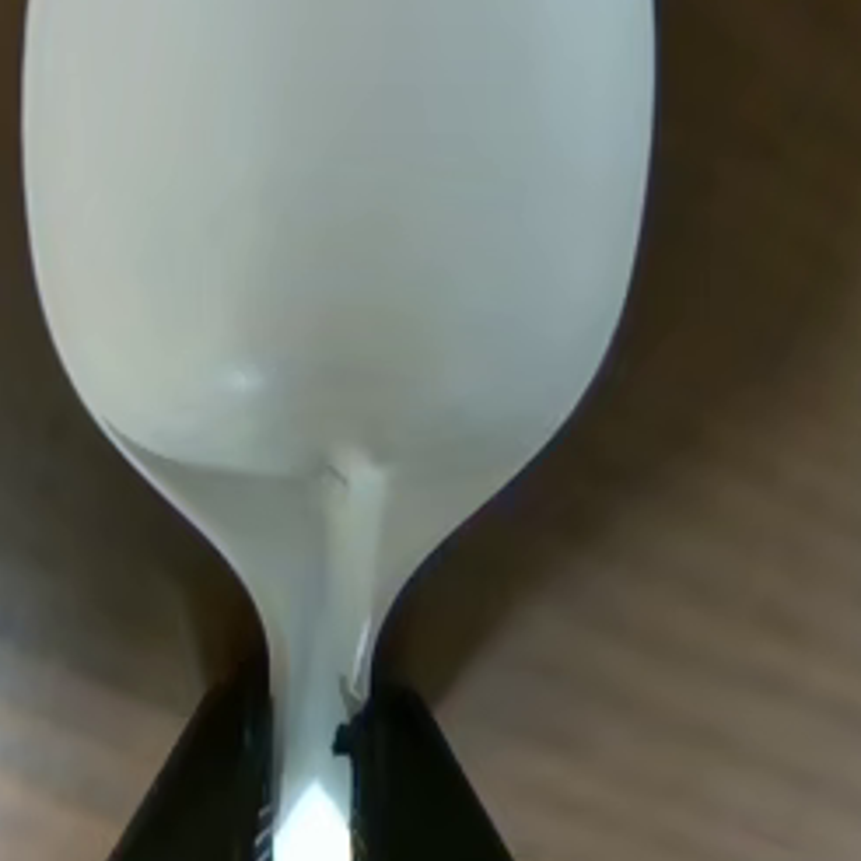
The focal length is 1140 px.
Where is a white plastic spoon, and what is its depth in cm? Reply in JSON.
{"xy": [341, 19], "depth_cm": 6.7}
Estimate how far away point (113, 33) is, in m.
0.07
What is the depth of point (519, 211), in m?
0.07
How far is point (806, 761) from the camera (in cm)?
10.6
